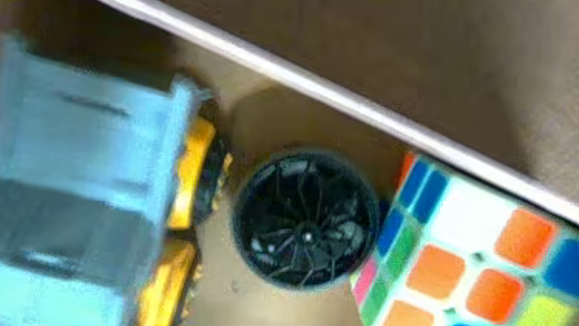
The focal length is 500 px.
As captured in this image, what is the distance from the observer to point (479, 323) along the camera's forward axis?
14.7 cm

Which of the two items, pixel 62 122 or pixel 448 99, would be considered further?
pixel 448 99

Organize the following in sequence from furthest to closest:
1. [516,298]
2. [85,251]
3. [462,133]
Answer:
1. [462,133]
2. [516,298]
3. [85,251]

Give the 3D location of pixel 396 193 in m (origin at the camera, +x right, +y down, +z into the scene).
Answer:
(0.039, 0.011, 0.179)

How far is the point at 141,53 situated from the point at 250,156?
55 mm

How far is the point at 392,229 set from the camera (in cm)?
16.6

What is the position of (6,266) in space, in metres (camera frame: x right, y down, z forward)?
(-0.066, 0.024, 0.120)

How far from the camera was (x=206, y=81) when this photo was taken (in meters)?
0.189

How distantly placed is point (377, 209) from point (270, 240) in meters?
0.039

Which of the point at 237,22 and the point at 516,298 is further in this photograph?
the point at 237,22

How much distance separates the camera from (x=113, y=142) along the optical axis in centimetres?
12.9

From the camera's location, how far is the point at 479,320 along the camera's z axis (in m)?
0.147

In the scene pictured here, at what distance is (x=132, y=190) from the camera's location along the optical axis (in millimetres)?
131

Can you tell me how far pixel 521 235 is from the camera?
14.2 cm

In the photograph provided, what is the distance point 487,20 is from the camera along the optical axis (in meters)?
0.189

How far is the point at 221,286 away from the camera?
0.667ft

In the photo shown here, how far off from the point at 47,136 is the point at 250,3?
0.092 metres

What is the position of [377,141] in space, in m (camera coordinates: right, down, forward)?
(0.035, -0.008, 0.194)

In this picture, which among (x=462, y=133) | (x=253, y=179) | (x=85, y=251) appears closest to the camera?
(x=85, y=251)

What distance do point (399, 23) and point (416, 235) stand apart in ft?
0.280

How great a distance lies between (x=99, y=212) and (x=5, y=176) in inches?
0.98

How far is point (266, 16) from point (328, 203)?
2.87 inches
